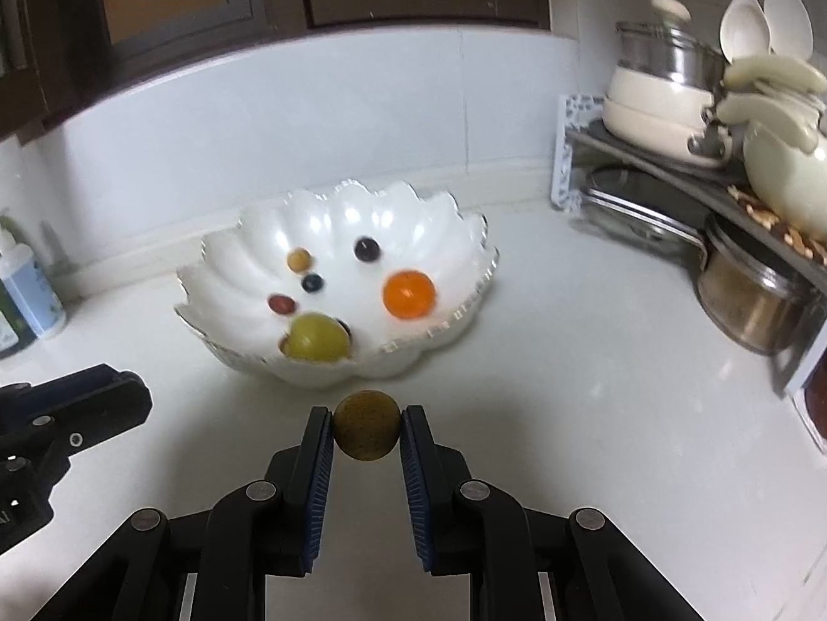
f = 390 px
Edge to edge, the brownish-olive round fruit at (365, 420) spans 2.1 centimetres.
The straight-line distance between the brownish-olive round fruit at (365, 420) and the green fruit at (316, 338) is 15.3 centimetres.
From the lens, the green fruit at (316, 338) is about 26.1 centimetres away.
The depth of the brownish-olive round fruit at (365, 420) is 11.2 centimetres.
